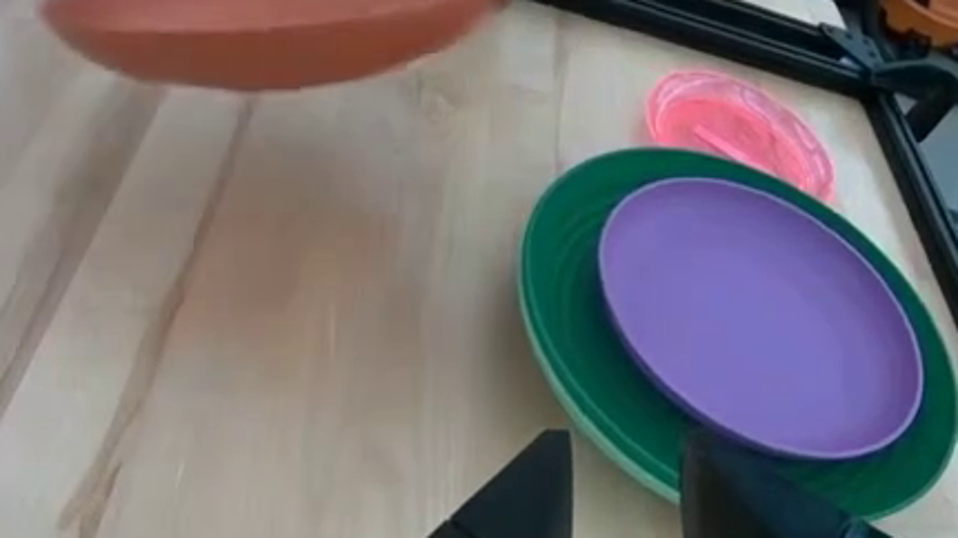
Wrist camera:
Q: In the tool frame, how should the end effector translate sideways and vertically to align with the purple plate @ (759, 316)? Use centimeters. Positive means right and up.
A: [10.9, -8.2]
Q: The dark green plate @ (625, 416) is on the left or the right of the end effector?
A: right
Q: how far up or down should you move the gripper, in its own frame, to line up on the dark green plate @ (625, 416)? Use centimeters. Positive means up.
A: -9.3
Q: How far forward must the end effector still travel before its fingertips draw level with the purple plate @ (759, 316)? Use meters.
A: 0.298
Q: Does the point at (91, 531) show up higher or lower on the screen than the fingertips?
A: lower
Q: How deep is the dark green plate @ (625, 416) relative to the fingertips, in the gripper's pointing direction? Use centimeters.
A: 19.4
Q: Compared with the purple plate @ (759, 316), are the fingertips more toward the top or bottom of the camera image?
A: bottom
